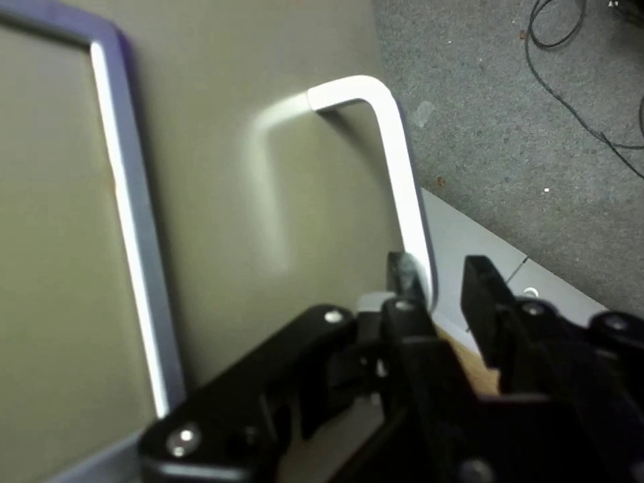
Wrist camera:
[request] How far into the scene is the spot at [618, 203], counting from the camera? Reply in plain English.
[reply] The camera sees the spot at [618, 203] at a depth of 1100 mm.
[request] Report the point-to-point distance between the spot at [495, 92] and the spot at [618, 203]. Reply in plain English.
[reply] Going straight from the spot at [495, 92] to the spot at [618, 203] covers 389 mm.
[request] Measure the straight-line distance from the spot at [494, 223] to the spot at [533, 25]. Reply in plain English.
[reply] Between the spot at [494, 223] and the spot at [533, 25], the distance is 480 mm.
